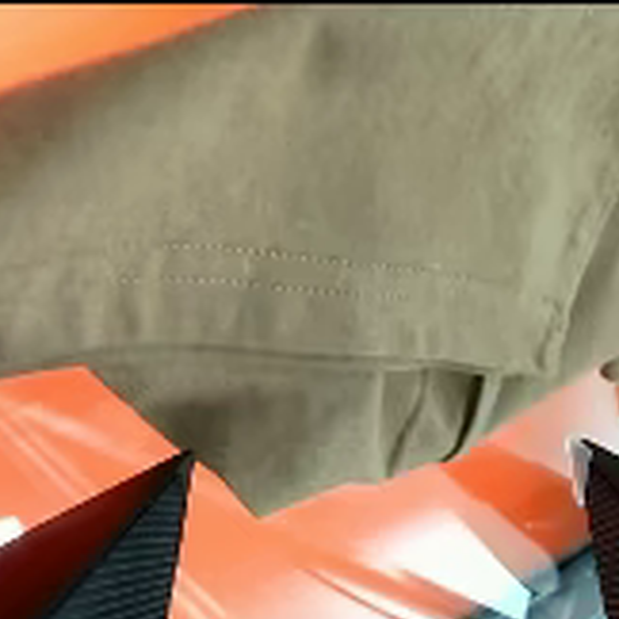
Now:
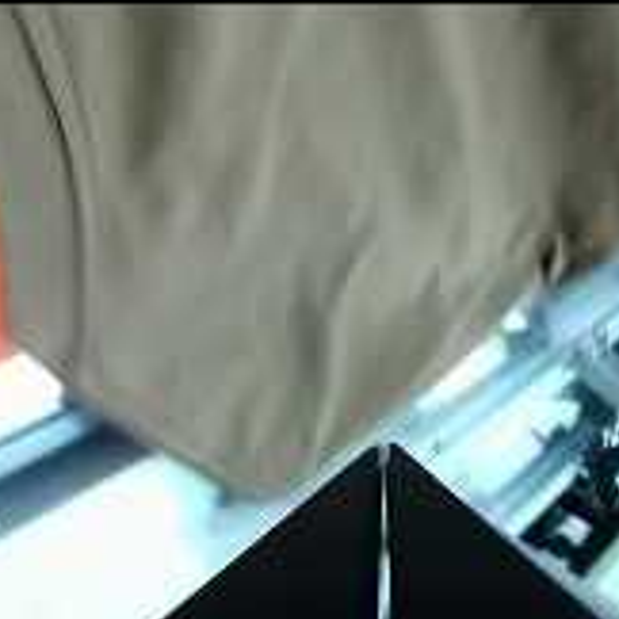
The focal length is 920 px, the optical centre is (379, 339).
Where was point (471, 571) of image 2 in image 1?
on the gripper
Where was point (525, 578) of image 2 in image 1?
on the gripper
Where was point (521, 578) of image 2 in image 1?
on the gripper
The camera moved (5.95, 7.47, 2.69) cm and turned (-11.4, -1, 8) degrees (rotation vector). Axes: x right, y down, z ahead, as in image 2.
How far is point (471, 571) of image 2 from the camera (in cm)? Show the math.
In image 1: it moves with the camera, so can't triangulate
Depth by eye ~ 12.2 cm
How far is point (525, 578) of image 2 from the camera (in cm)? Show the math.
In image 1: it moves with the camera, so can't triangulate
Depth by eye ~ 12.0 cm
